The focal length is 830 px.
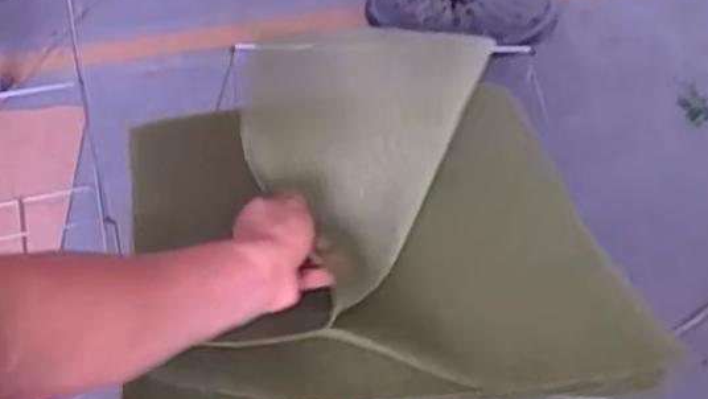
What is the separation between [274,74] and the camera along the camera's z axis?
1.13 meters

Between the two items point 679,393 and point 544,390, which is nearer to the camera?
point 544,390

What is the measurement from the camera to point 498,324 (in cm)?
74.9

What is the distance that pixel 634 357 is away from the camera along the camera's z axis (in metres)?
0.70

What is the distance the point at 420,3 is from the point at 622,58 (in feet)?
1.52

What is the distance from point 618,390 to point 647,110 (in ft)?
4.04

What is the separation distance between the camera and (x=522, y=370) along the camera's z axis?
70.1cm

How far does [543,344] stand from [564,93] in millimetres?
1289

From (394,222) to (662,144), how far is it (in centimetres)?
109.0

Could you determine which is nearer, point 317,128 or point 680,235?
point 317,128

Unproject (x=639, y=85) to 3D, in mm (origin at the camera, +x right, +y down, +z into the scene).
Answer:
(599, -239, 1904)

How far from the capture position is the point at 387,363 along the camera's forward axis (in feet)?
2.21

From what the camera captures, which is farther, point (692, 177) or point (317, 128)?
point (692, 177)

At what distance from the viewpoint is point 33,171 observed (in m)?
1.53

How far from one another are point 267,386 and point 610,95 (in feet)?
4.68

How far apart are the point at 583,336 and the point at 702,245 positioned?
84.1 centimetres

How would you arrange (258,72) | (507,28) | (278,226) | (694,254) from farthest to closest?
1. (507,28)
2. (694,254)
3. (258,72)
4. (278,226)

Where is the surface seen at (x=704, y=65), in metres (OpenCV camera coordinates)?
(0.734, -0.280, 1.925)

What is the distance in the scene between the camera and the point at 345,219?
79.1cm

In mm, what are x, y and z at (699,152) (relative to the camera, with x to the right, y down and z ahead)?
(648, -85, 1710)

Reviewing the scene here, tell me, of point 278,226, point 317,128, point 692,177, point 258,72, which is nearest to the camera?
point 278,226

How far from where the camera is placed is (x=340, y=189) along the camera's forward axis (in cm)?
78.3

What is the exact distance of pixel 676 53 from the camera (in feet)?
6.43
